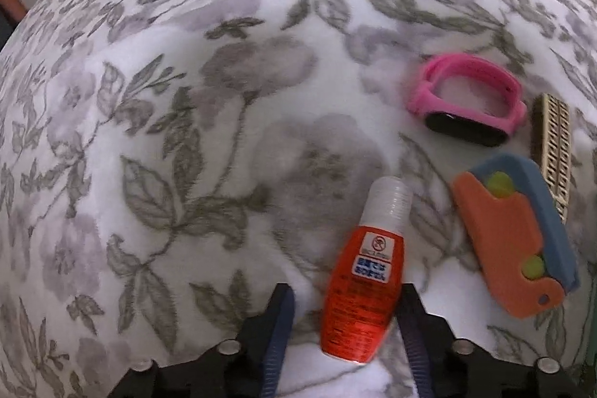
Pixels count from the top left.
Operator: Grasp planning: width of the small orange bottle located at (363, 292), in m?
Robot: It's about 0.025 m across.
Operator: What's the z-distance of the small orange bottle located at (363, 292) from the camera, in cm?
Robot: Roughly 10.5 cm from the viewpoint.
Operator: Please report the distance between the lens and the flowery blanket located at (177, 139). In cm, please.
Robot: About 13.7 cm.
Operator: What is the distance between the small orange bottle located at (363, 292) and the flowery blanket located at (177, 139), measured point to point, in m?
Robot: 0.121 m or so.
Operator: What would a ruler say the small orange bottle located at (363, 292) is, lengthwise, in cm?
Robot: 7.8 cm or so.
